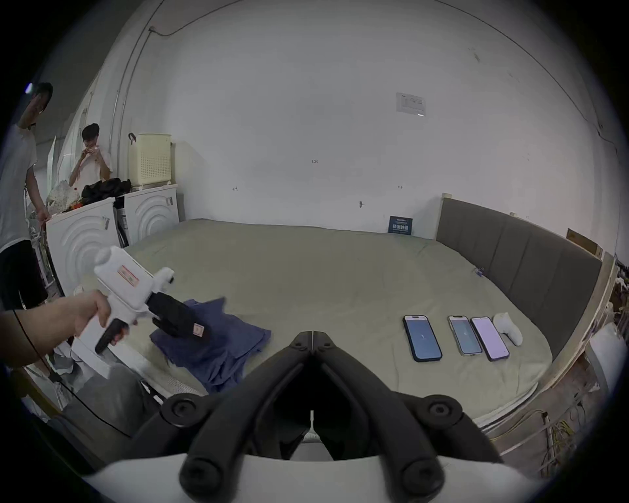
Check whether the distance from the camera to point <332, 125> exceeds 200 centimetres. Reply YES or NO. NO.
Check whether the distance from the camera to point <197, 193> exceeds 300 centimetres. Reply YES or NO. NO.
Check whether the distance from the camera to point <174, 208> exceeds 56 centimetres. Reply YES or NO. YES.
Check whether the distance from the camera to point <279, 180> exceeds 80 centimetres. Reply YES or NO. YES.
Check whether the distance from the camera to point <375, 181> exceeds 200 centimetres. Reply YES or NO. NO.
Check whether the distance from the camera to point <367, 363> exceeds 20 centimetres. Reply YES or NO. YES.
